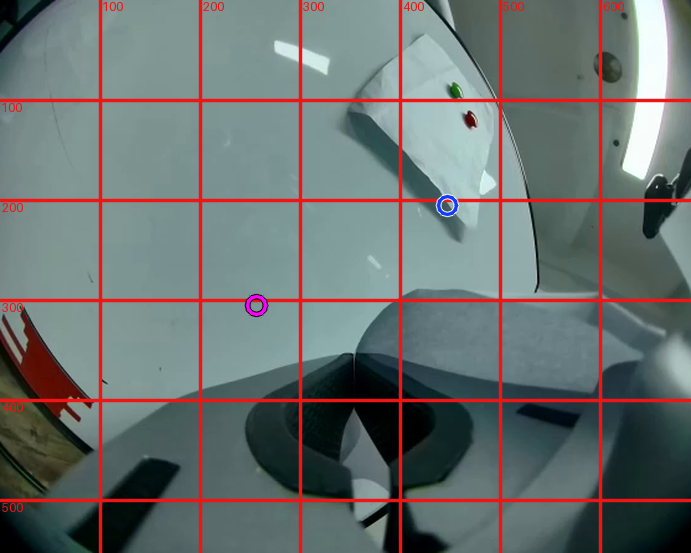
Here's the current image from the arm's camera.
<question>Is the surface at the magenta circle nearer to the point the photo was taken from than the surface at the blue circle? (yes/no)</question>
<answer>Yes</answer>
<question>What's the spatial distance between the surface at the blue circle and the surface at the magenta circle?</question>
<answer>8.8 inches</answer>
